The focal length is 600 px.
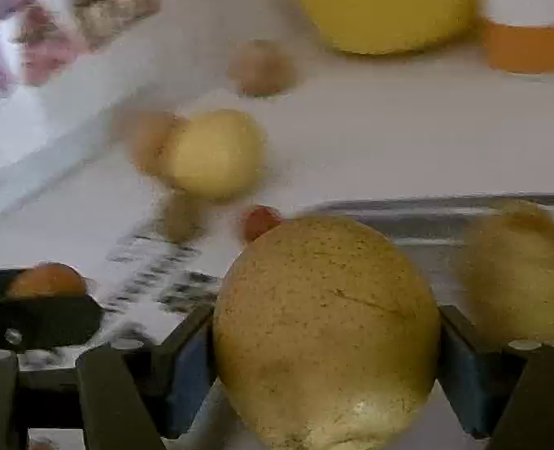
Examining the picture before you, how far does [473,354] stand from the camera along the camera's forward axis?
0.105 m

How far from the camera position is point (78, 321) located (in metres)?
0.205

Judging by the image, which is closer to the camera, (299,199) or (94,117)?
(299,199)

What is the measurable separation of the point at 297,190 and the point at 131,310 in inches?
5.00

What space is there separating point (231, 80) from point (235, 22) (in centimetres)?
5.4

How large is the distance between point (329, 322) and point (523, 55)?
14.46 inches

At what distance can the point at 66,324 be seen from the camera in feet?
0.658

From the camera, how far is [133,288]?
33.6 centimetres

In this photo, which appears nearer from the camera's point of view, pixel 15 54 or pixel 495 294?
pixel 495 294

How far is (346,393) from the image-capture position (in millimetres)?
112

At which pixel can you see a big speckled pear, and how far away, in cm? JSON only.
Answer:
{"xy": [325, 337], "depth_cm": 11.5}

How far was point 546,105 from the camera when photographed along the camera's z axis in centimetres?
38.5

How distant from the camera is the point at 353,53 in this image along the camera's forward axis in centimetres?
52.0

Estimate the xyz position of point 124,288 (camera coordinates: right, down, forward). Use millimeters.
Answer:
(-87, 37, 338)

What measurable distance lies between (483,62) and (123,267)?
315 millimetres

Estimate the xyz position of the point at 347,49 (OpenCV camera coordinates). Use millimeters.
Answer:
(59, -148, 498)

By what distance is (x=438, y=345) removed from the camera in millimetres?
124

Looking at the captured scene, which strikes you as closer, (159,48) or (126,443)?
(126,443)
